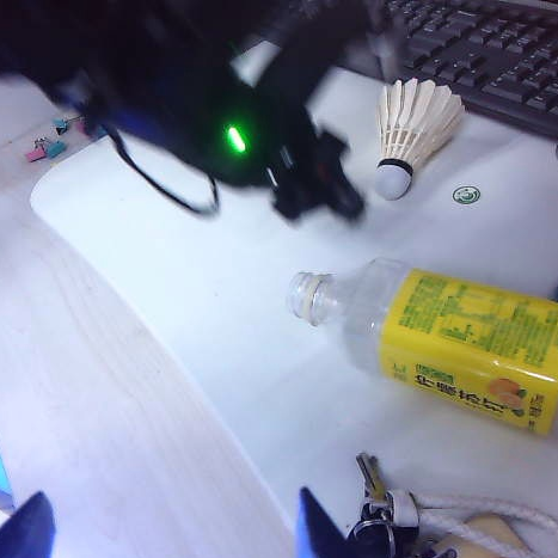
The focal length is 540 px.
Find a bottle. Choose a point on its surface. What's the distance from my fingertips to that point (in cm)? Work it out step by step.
Where the fingertips would meet: pixel (177, 496), depth ~ 9.6 cm
Bottle: pixel (497, 351), depth ~ 25.3 cm
Ahead = object depth - fingertip depth = 25.3 - 9.6 = 15.7 cm
Right of the fingertips ~ 13.4 cm
Down from the fingertips ~ -0.6 cm
Distance = sqrt(ahead**2 + right**2 + down**2) = sqrt(15.7**2 + 13.4**2 + (-0.6)**2) = 20.6 cm
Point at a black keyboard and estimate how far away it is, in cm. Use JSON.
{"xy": [523, 66], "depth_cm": 43.4}
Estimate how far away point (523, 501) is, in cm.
26.2
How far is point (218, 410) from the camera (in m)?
0.342
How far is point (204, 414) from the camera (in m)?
0.408
